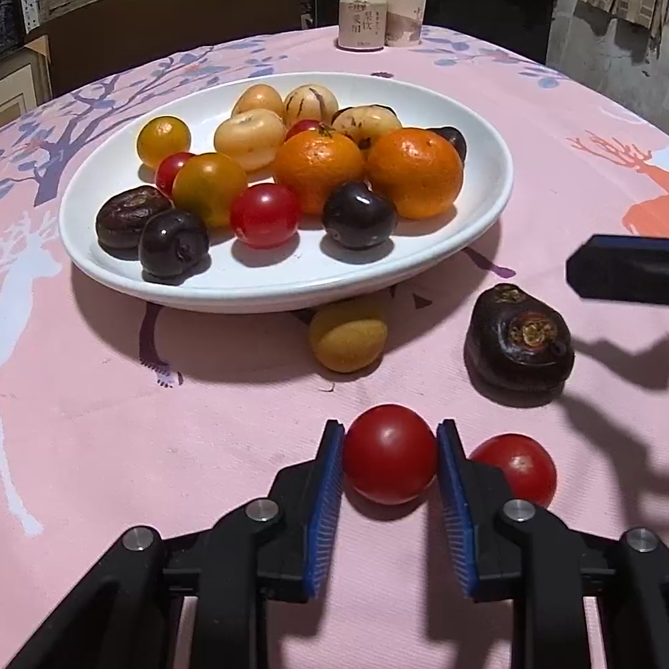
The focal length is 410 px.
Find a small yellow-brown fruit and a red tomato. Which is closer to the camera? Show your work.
Small yellow-brown fruit: pixel (348, 334), depth ≈ 14.2 cm
Red tomato: pixel (388, 448), depth ≈ 11.0 cm
Compare the depths: 11.0 < 14.2
Answer: red tomato
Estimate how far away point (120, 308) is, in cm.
16.6
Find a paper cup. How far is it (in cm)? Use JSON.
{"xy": [403, 5], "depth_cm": 44.0}
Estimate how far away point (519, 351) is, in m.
0.14
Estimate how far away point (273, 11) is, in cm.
96.6
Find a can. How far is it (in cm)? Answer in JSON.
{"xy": [362, 8], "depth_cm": 41.6}
